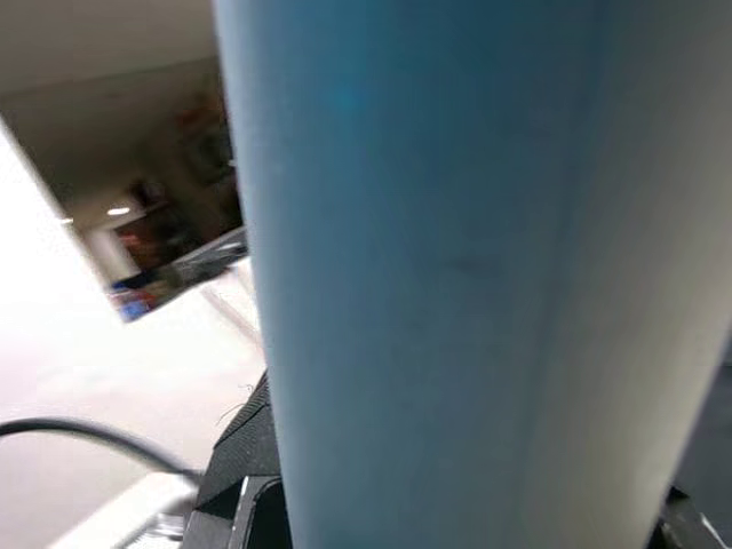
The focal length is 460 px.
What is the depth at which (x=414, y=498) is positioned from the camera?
0.185 feet

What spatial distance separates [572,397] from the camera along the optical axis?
1.91 inches

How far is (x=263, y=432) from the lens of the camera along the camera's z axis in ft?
0.233

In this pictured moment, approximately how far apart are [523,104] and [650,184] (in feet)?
0.045

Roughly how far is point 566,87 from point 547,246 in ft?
0.044

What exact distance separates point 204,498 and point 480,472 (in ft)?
0.131

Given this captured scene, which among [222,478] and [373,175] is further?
[222,478]

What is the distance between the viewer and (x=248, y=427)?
2.85 inches

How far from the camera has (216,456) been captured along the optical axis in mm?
70

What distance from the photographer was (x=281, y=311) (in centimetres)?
5.4

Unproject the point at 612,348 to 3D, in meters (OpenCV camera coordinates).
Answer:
(0.025, 0.008, 0.046)

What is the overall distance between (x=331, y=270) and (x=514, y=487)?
0.034 metres

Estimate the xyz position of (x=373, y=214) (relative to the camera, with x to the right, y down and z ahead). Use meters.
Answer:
(0.001, -0.005, 0.043)

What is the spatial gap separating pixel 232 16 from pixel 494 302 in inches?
1.48

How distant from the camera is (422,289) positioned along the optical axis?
45 millimetres

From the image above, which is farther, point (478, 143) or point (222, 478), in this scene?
point (222, 478)

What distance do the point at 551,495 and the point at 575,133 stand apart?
0.042 meters

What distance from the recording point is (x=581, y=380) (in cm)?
4.8

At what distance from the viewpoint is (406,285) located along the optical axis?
0.045 metres

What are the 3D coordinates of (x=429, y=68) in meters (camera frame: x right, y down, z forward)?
(0.006, -0.017, 0.038)

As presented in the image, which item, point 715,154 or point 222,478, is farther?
point 222,478
